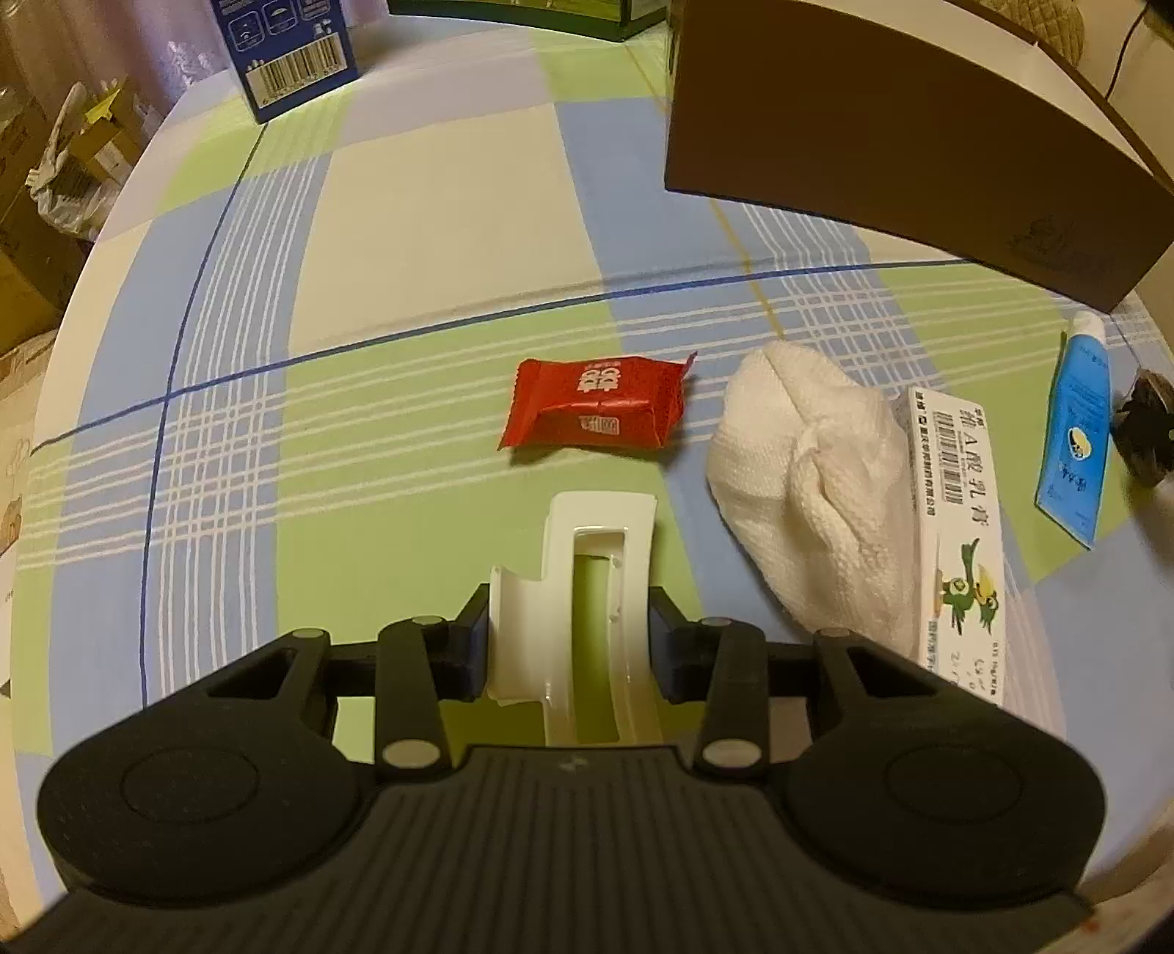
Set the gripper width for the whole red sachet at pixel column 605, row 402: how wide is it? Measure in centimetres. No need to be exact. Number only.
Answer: 3
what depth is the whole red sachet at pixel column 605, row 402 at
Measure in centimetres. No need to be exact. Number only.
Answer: 18
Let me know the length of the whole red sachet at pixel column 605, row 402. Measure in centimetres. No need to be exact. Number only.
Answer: 6
